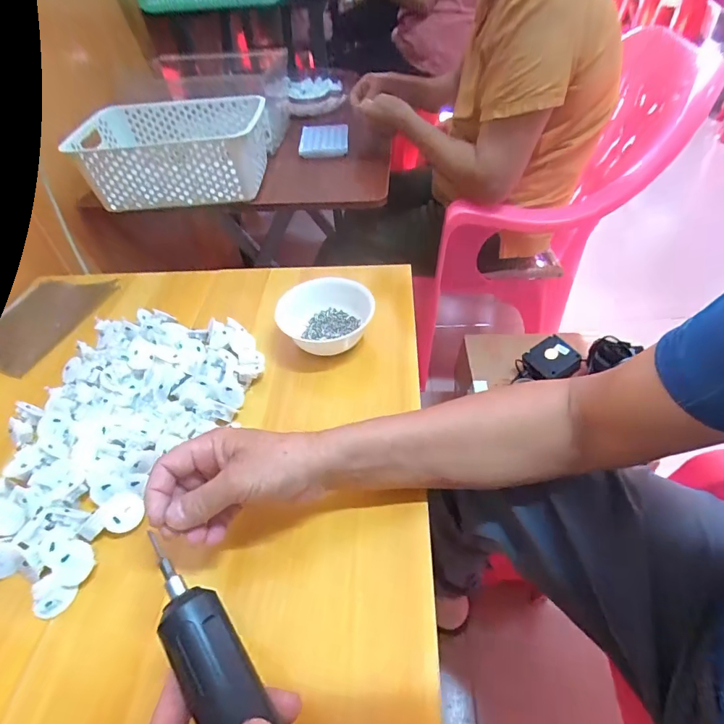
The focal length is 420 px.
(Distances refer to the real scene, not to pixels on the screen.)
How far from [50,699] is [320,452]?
0.252 metres

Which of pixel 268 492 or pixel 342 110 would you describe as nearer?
pixel 268 492

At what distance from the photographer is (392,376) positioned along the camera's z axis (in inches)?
20.03

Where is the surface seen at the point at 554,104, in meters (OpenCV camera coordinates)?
(0.282, -0.376, 0.621)

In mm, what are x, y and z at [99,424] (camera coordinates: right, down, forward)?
(-267, 64, 432)

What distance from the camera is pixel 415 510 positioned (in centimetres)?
37.8

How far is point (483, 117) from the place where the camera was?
66.4cm

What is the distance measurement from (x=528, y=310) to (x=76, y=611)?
1.006 metres

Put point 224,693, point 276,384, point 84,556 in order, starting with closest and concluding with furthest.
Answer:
point 224,693, point 84,556, point 276,384

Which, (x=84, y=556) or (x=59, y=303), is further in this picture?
(x=59, y=303)

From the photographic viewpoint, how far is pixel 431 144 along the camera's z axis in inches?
28.82

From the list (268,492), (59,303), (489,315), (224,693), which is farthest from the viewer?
(489,315)

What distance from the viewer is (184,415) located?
1.483 ft

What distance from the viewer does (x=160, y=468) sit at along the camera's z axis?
12.42 inches

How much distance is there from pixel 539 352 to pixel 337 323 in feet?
1.431

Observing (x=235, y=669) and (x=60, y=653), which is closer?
(x=235, y=669)

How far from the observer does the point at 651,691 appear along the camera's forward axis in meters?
0.363

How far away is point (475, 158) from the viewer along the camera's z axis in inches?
27.49

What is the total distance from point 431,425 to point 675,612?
0.899ft

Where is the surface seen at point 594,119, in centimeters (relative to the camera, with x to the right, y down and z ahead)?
(37.7, -39.5, 69.0)

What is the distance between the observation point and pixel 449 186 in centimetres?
76.6

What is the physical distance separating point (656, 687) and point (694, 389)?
0.927 feet
